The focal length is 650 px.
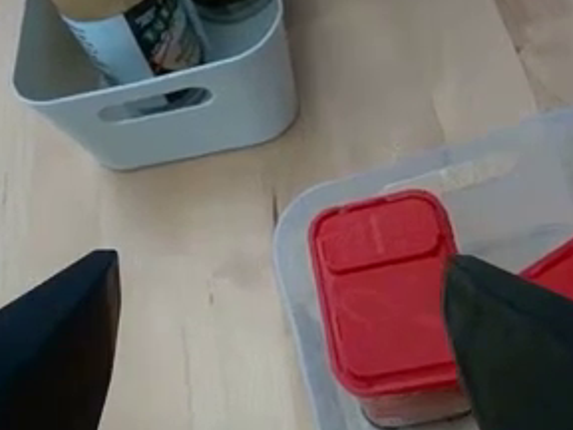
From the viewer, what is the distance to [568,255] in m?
0.211

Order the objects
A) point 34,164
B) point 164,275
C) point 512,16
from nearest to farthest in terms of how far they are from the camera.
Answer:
point 164,275 < point 512,16 < point 34,164

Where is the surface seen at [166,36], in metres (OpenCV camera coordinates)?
(-0.063, -0.092, 0.324)

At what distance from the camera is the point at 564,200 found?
1.021 ft

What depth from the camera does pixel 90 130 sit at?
31.9cm

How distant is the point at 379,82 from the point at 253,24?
0.089m

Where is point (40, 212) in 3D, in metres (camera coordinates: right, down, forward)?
(-0.146, -0.001, 0.368)

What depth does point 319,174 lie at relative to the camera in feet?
1.122

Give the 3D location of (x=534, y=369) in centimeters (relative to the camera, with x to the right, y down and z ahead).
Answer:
(3.0, 1.9, 8.5)

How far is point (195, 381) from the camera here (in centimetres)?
30.8

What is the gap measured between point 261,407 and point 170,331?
59 mm

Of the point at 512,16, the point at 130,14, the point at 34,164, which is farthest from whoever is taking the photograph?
the point at 34,164

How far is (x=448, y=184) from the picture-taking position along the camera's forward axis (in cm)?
32.6

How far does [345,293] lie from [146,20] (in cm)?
17.4

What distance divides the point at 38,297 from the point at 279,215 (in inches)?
9.98

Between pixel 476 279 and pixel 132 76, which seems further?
pixel 132 76

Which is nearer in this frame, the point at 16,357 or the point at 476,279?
the point at 16,357

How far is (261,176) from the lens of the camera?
1.142 feet

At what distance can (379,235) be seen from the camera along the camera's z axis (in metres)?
0.226

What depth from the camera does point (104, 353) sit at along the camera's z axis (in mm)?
94

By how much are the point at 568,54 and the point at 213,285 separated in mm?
215

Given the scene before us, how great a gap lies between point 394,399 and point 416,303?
0.031 metres
